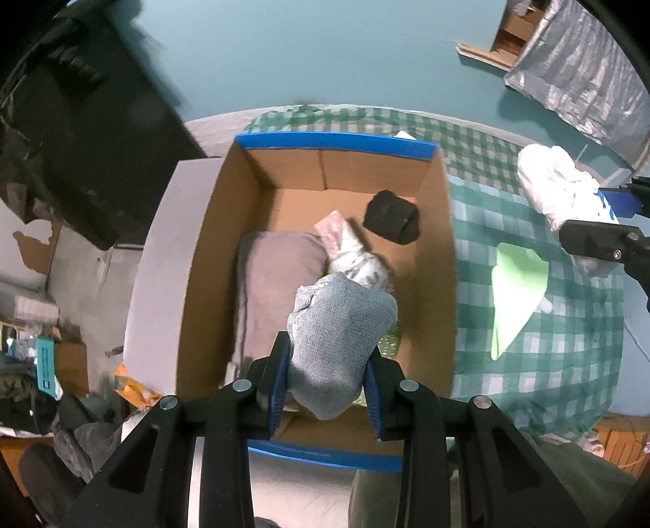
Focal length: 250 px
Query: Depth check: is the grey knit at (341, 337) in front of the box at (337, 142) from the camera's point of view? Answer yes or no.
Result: yes
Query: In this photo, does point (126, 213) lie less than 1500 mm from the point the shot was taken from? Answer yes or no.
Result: yes
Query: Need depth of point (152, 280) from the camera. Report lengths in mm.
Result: 321
